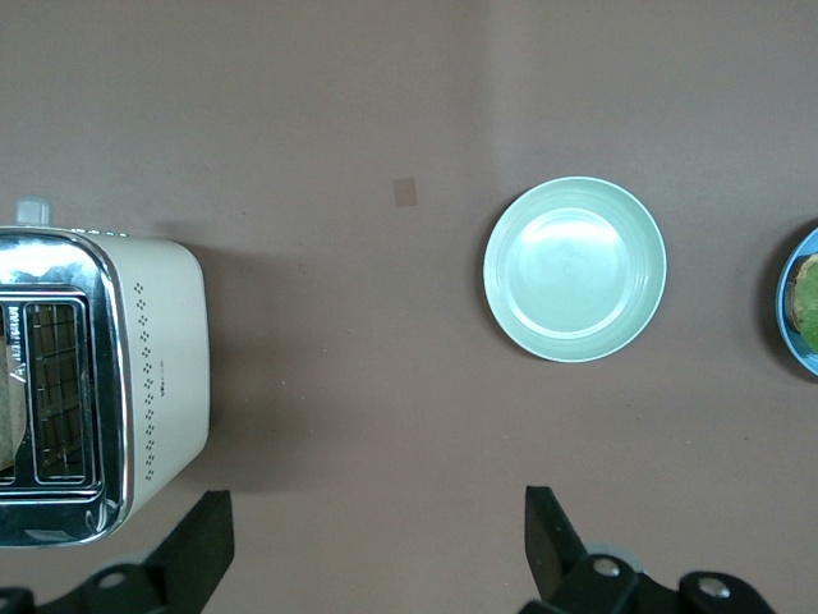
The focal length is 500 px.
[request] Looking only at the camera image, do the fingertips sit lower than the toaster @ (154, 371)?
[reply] Yes.
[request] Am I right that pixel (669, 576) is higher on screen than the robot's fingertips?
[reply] No.
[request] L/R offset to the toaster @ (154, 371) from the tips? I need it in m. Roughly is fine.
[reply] Probably 0.21m to the left.
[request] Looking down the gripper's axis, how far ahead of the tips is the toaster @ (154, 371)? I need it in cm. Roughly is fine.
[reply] Close to 25cm.
